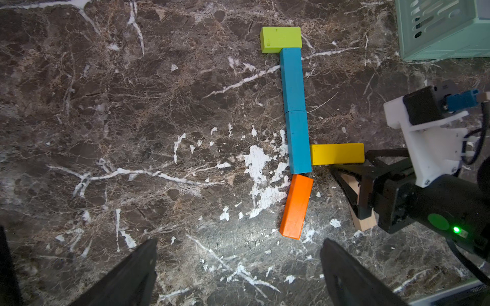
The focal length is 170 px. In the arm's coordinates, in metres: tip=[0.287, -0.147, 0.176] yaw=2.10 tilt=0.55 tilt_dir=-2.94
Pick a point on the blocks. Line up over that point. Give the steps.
Blocks: at (296, 140)
Spot straight below the gripper: (218, 195)
Gap right in the image ≈ 0.117 m
Gap up in the image ≈ 0.076 m
Image right, in the arm's axes = (cos(yaw), sin(yaw)) = (cos(2.10), sin(2.10)) = (-0.505, 0.863)
Image up, in the arm's axes = (-sin(yaw), cos(yaw)) = (-0.863, -0.505)
Move = gap right · image right + gap up · image up = 0.117 · (-0.505, 0.863) + 0.076 · (-0.863, -0.505) = (-0.125, 0.063) m
Target = tip + move = (0.287, -0.147) + (-0.125, 0.063) = (0.162, -0.084) m
Length of the move = √((-0.125)² + 0.063²) = 0.140 m
Lined up before the move (within 0.02 m)? 0.140 ≥ 0.02, so no
